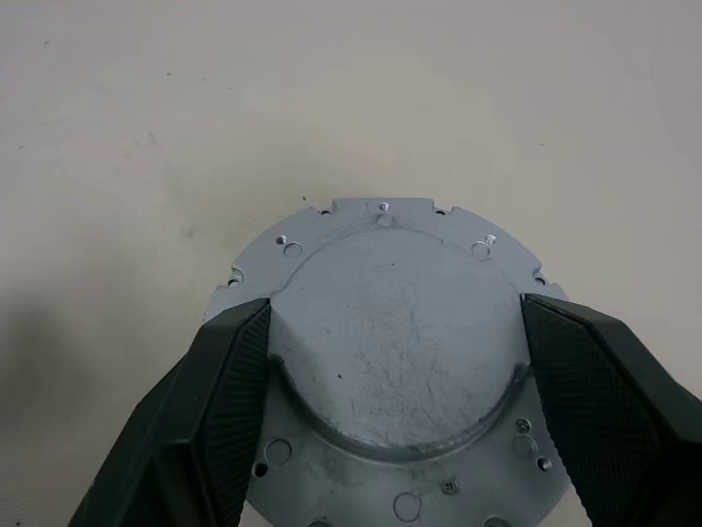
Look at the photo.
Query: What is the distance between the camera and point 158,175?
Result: 0.163 m or so.
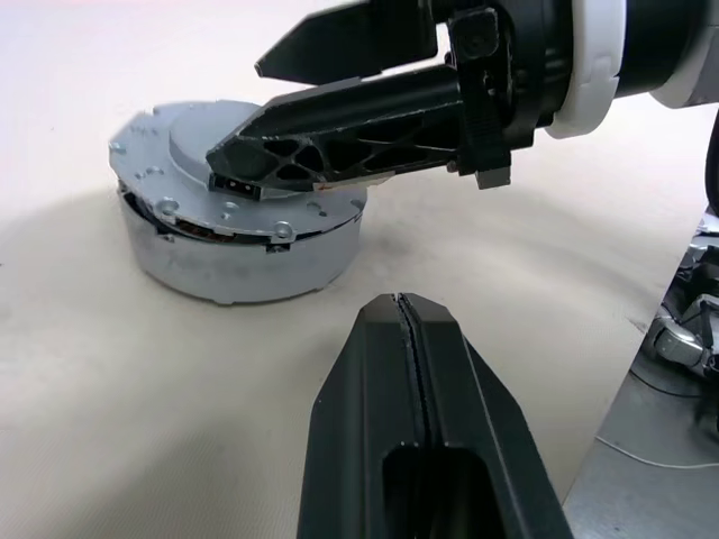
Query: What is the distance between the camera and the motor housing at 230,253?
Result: 0.138 m or so.
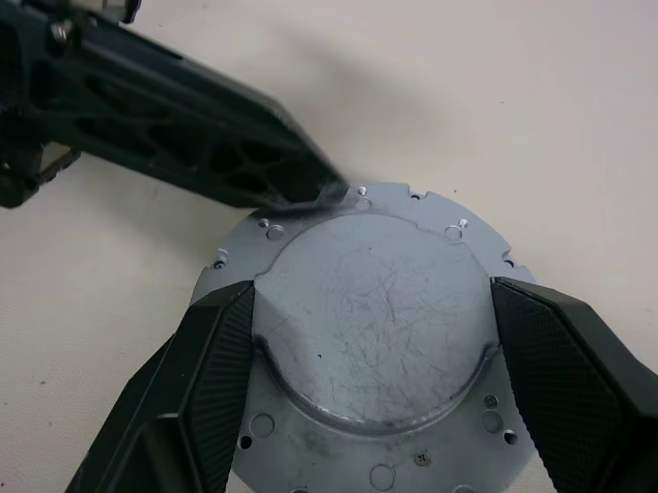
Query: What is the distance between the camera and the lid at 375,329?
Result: 0.093 m or so.
